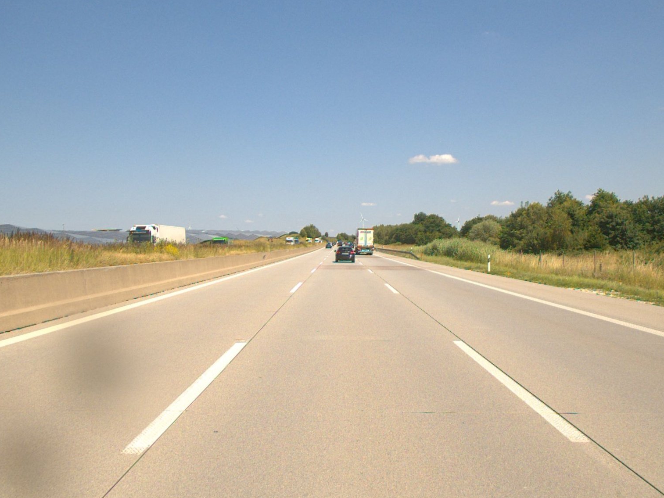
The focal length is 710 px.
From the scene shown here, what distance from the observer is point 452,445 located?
5.56 meters

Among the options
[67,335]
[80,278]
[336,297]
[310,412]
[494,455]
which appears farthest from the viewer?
[336,297]

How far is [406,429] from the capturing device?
5916 millimetres

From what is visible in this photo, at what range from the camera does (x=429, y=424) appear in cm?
608

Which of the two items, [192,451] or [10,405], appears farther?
[10,405]

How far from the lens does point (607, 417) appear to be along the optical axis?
250 inches

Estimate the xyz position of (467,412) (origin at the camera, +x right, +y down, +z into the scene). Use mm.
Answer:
(1265, 1456, 6594)

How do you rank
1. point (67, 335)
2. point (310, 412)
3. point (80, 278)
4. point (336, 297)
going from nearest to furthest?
point (310, 412), point (67, 335), point (80, 278), point (336, 297)

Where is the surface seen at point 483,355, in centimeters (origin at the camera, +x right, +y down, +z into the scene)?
(215, 144, 997)

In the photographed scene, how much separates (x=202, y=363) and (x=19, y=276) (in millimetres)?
5828

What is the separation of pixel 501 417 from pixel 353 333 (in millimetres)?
6222

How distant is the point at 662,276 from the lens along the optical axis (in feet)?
94.4

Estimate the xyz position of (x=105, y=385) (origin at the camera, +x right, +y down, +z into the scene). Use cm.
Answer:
(-245, 141, 777)

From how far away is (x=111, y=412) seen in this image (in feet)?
21.8

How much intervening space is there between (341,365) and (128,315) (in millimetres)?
7819

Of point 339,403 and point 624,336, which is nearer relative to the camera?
point 339,403

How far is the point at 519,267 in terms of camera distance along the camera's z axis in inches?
1690

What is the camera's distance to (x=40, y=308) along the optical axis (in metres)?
13.9

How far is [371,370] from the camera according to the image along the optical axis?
8832mm

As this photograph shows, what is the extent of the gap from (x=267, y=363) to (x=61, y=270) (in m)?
8.27

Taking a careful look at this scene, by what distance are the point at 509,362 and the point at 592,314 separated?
7780mm

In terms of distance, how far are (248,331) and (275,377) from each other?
4407 millimetres

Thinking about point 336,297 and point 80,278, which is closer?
point 80,278
